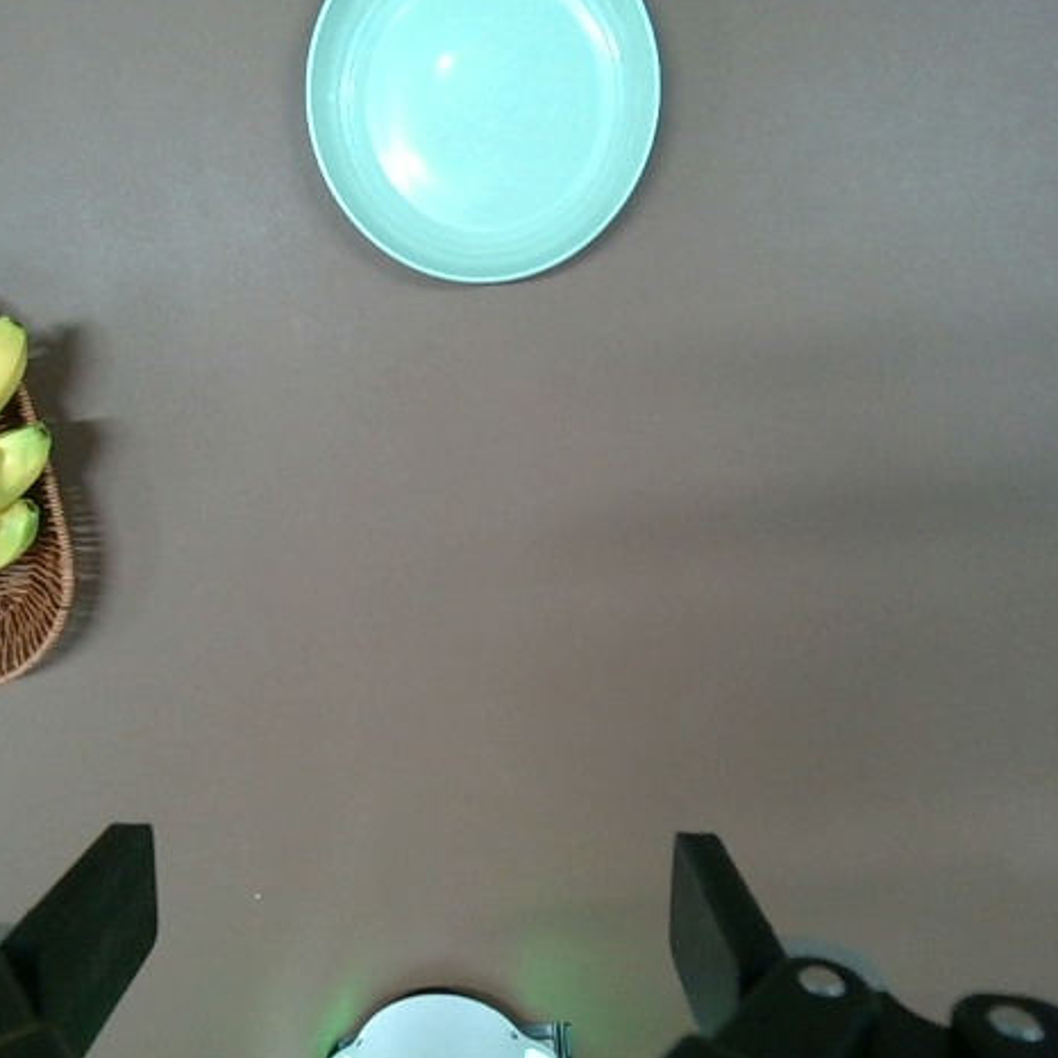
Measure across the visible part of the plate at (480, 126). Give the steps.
Actual size ≈ 19.3 cm
Edges: (312, 139), (652, 139)
Size in the image = 652 − 312 = 340 px
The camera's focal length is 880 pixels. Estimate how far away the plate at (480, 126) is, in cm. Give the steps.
Depth = focal length × actual size ÷ size in the image = 880 × 19.3 ÷ 340 = 50.0 cm
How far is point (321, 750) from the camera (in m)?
0.643
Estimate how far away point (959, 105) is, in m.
0.507
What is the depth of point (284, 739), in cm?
64.1
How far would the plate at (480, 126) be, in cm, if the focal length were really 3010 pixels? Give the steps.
Depth = focal length × actual size ÷ size in the image = 3010 × 19.3 ÷ 340 = 170.9 cm
